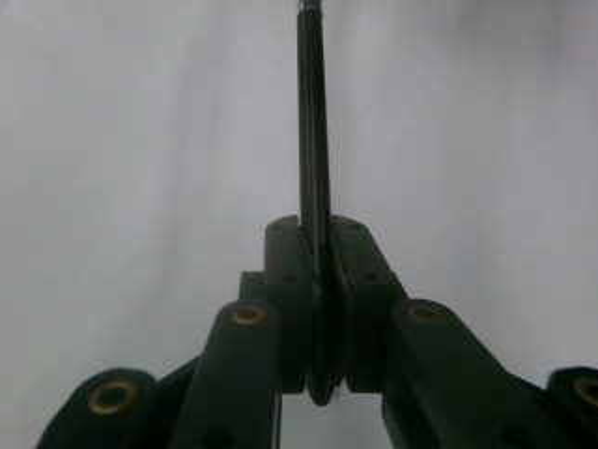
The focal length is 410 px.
Is the surface at [344, 229] or is the surface at [34, 77] the farther one from the camera?

The surface at [34, 77]

Is the surface at [170, 268] or is the surface at [113, 94] the farther one from the camera?

The surface at [113, 94]

Between the surface at [34, 77] and the surface at [256, 232], how far is it? Round it.

12 centimeters

Say the depth of the surface at [256, 232]. Round it.

16 centimeters

Would you say the surface at [389, 171] sits under 30 centimeters away from the camera?

Yes

